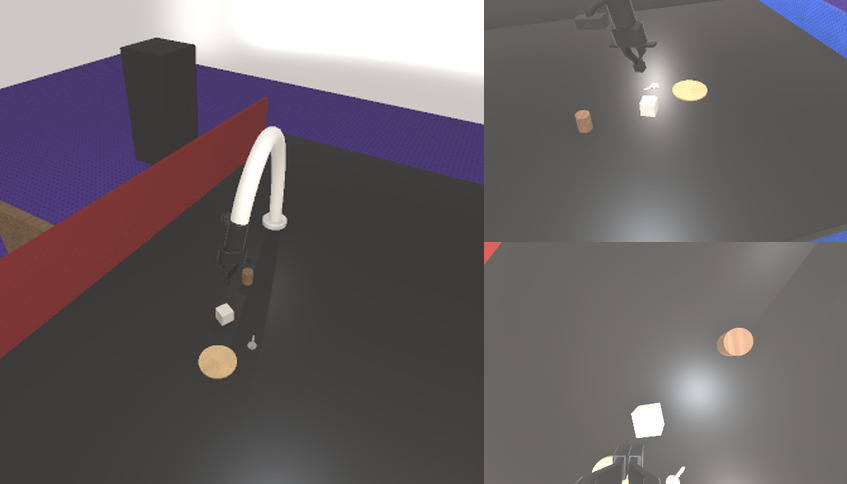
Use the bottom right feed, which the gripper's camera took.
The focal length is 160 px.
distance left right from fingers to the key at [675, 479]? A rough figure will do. right: 5cm
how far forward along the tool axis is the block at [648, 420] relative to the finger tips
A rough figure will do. 9cm
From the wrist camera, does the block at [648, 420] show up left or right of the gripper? right
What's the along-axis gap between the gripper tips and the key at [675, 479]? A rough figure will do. 12cm
